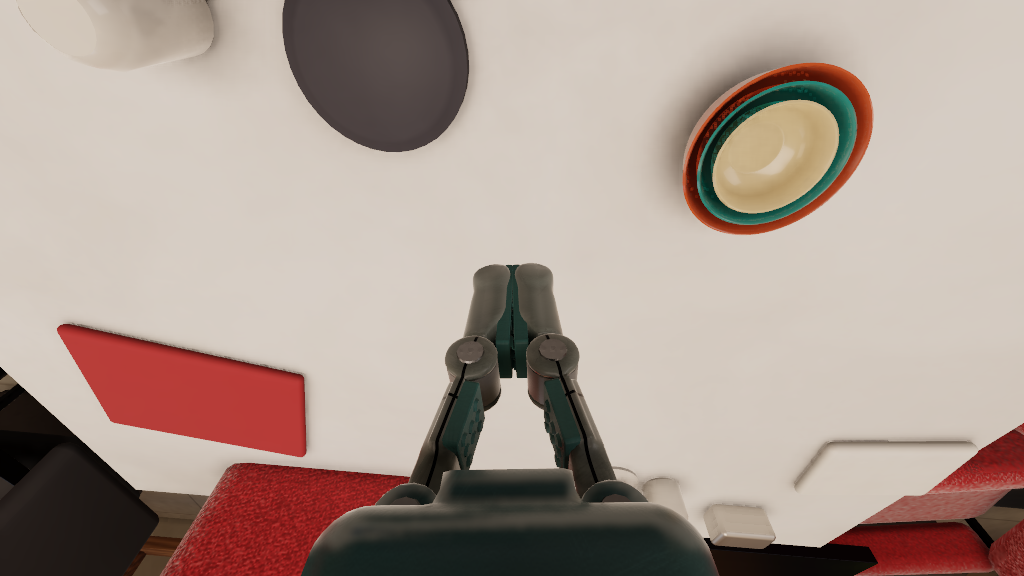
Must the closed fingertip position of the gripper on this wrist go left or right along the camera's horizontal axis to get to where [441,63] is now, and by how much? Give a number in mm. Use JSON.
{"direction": "left", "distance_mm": 55}

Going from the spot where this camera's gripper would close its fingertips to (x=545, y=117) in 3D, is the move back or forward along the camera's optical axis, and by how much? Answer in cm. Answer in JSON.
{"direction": "forward", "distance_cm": 22.2}

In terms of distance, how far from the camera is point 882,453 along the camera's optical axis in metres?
0.61

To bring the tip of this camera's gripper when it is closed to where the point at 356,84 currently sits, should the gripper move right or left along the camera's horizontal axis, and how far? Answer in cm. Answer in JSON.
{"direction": "left", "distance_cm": 12.5}

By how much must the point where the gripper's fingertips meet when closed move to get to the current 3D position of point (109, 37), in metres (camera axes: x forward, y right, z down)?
(0.117, -0.246, -0.158)

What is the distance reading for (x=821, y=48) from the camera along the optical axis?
0.30 meters

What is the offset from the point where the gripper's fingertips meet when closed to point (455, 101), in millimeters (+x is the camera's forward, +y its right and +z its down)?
(202, -47, -159)

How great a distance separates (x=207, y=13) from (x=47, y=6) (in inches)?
3.65

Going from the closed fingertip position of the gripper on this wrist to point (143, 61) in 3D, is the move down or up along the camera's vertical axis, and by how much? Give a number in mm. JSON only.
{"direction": "up", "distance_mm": 157}

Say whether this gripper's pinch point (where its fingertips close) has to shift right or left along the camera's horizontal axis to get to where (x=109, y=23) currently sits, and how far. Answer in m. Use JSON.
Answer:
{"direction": "left", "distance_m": 0.242}

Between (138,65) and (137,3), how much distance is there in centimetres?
3.8

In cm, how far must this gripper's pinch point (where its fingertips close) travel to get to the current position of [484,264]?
32.5

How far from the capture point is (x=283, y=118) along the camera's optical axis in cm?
35.1

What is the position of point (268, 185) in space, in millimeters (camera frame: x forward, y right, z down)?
(392, -246, -104)

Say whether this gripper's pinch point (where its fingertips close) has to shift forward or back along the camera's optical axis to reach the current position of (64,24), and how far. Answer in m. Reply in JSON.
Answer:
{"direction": "forward", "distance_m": 0.110}

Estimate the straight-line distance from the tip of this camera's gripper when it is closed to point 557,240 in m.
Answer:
0.31

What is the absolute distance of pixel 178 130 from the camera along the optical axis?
0.36 m

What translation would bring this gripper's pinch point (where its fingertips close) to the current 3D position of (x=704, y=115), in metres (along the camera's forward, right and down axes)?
(0.185, 0.151, -0.141)

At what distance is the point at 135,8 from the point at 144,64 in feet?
0.12

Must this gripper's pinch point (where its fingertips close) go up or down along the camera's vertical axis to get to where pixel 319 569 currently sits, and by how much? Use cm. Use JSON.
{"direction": "down", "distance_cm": 3.2}
